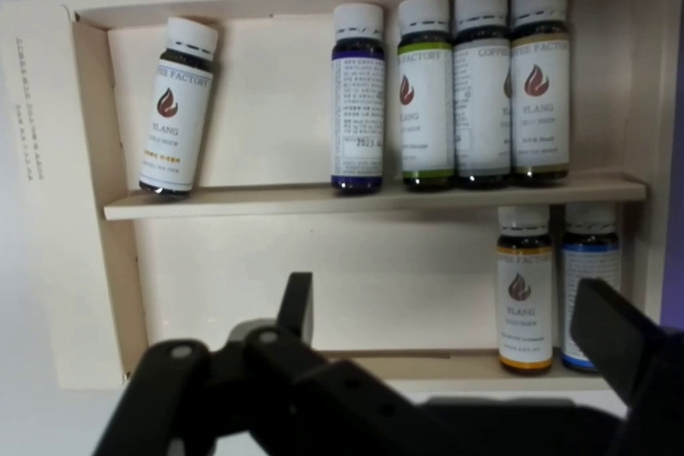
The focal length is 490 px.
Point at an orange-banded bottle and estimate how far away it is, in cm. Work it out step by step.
Pixel: (525, 309)
Edge pixels: (525, 207), (525, 373)
Span in the image = 373 - 207 = 166 px
Physical span ~ 7.7 cm
Distance = focal length * physical span / span in the image = 490 * 7.7 / 166 = 22.7 cm
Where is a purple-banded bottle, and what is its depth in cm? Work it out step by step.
Pixel: (357, 117)
Edge pixels: (332, 98), (385, 98)
Span in the image = 385 - 332 = 53 px
Physical span ~ 2.3 cm
Distance = focal length * physical span / span in the image = 490 * 2.3 / 53 = 21.3 cm
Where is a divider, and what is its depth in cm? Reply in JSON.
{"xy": [298, 200], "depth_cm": 22.0}
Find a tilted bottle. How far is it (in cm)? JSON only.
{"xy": [177, 109], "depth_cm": 21.7}
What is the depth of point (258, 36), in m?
0.227
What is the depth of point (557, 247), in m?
0.228
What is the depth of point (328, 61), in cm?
22.7
